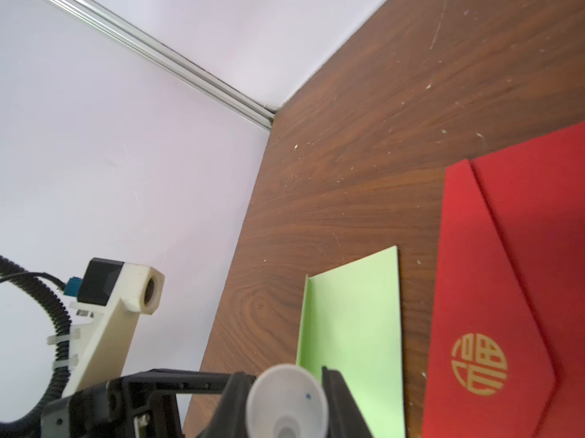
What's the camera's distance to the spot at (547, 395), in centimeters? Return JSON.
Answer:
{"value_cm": 12.6}
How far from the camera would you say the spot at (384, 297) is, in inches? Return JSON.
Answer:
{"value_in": 8.8}
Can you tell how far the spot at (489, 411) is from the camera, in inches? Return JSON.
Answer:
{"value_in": 5.5}
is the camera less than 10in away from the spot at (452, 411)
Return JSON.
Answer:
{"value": true}
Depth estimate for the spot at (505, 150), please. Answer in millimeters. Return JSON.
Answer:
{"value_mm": 185}
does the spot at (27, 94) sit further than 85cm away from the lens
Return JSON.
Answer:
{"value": false}
